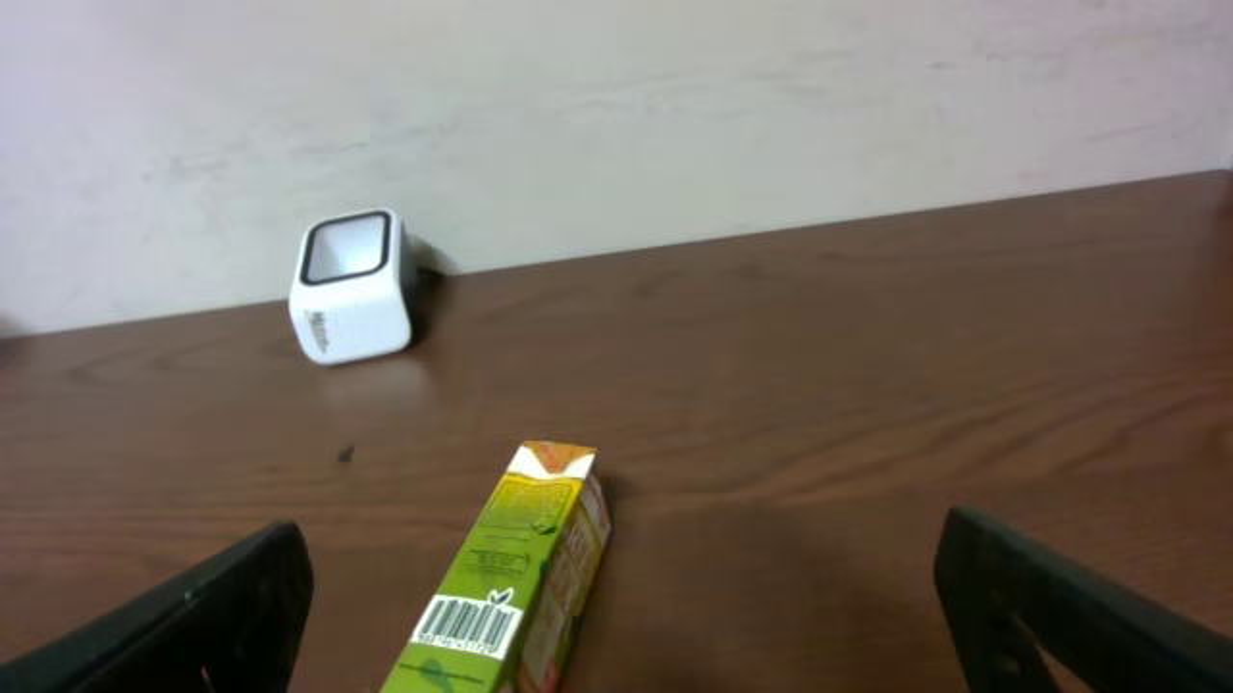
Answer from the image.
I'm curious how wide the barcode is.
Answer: 2 cm
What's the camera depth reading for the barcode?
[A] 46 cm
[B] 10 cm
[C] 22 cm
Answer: [C] 22 cm
